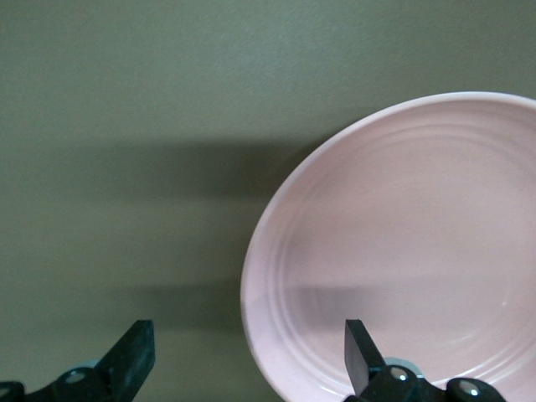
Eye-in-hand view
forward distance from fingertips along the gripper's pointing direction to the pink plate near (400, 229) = 1 cm
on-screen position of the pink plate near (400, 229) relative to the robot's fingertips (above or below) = above
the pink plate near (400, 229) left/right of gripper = right
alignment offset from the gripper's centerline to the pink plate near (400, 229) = 8 cm right / 5 cm up
